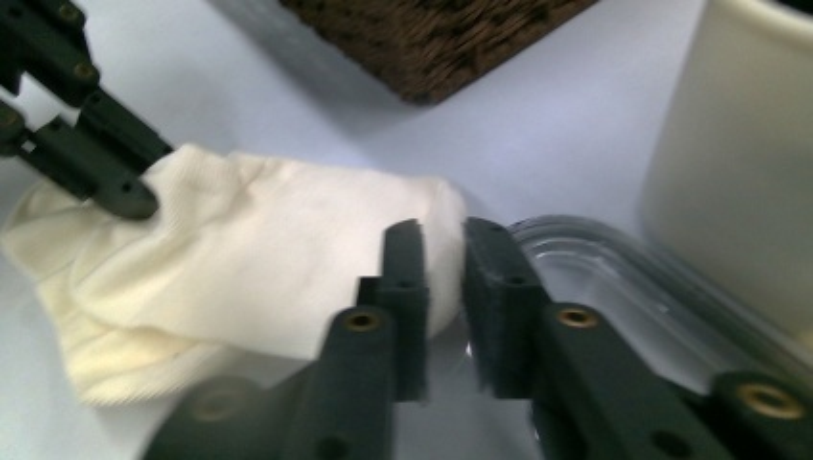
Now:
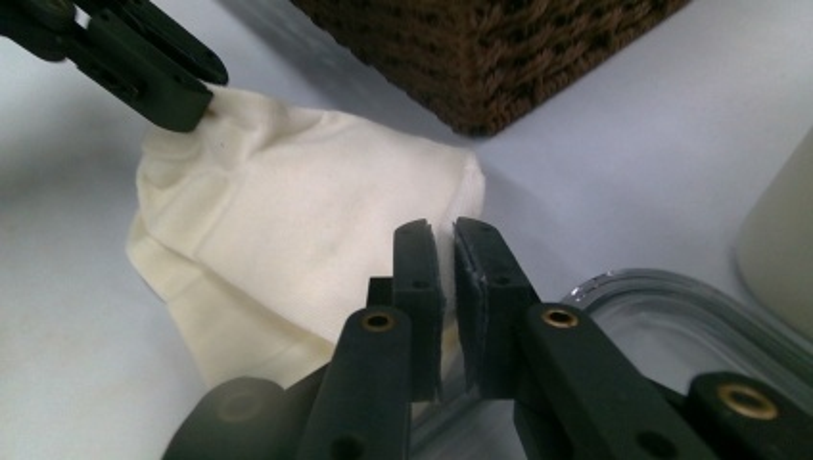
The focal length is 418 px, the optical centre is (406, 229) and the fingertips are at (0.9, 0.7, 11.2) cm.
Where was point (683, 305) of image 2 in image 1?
[593, 247]
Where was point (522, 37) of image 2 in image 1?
[456, 7]
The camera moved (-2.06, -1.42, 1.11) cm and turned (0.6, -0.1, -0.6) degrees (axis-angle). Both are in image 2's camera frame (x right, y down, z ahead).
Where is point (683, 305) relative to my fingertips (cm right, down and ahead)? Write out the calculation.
Same point in image 1: (593, 247)
Lens distortion: small
With the camera's turn undone = (593, 247) rotated by (-0.6, 0.1, 0.6) degrees = (594, 253)
Shift in x = 594 - 683 = -89 px
Pixels from centre = 594 - 406 = 188 px
Depth = (focal length * move right - pixels from centre * move ahead) / shift = (418 * (-2.06) - 188 * 1.11) / (-89) = (-861.08 - 208.68) / (-89) = -1069.76 / (-89) = 12.0 cm
Right of the camera = (x - centre x) * depth / focal length = (683 - 406) * 12.0 / 418 = 8.0 cm
Down from the camera = (y - centre y) * depth / focal length = (305 - 229) * 12.0 / 418 = 2.2 cm
Offset = (right, down, depth) - fingertips = (8.0, 2.2, 12.0) - (0.9, 0.7, 11.2) = (7.1, 1.5, 0.8) cm
Between the fingers? no
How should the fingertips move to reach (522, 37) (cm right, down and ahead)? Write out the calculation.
Same point in image 1: (456, 7)
Lens distortion: small
With the camera's turn undone = (456, 7) rotated by (-0.6, 0.1, 0.6) degrees = (459, 13)
Shift in x = 459 - 522 = -63 px
Pixels from centre = 459 - 406 = 53 px
Depth = (focal length * move right - pixels from centre * move ahead) / shift = (418 * (-2.06) - 53 * 1.11) / (-63) = (-861.08 - 58.83) / (-63) = -919.91 / (-63) = 14.6 cm
Right of the camera = (x - centre x) * depth / focal length = (522 - 406) * 14.6 / 418 = 4.1 cm
Down from the camera = (y - centre y) * depth / focal length = (37 - 229) * 14.6 / 418 = -6.7 cm
Offset = (right, down, depth) - fingertips = (4.1, -6.7, 14.6) - (0.9, 0.7, 11.2) = (3.2, -7.4, 3.4) cm
Between the fingers? no
